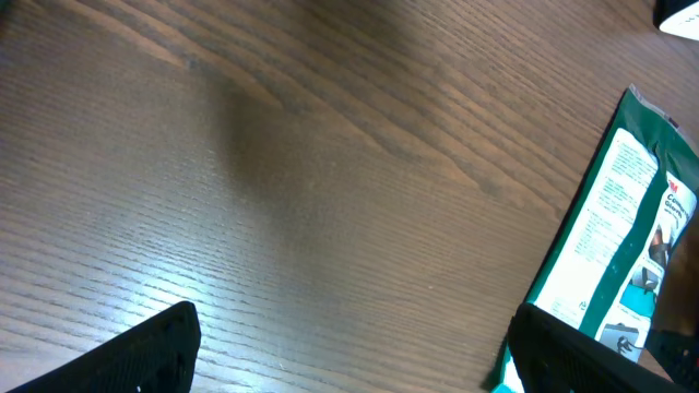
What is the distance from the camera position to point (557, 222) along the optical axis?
11.95 inches

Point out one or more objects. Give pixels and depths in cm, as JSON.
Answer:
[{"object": "packet", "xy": [623, 240], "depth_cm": 31.6}]

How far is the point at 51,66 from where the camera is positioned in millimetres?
192

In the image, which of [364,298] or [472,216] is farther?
[472,216]

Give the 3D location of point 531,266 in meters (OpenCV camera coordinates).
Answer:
(0.150, 0.059, 0.298)

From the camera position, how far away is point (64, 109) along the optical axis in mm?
195

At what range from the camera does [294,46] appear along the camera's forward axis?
230 mm

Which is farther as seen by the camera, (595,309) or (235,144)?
(595,309)

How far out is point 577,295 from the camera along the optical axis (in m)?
0.308

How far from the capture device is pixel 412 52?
0.255m

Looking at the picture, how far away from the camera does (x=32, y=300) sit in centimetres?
19.6

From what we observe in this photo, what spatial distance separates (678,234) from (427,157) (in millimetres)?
274

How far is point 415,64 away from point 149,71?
0.174 m

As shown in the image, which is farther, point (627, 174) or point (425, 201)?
point (627, 174)

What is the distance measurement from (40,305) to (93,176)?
77 millimetres

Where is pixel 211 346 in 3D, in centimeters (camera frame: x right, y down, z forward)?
(-9.1, 9.6, 22.5)

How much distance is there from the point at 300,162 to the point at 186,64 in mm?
90

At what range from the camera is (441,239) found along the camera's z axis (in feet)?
0.888
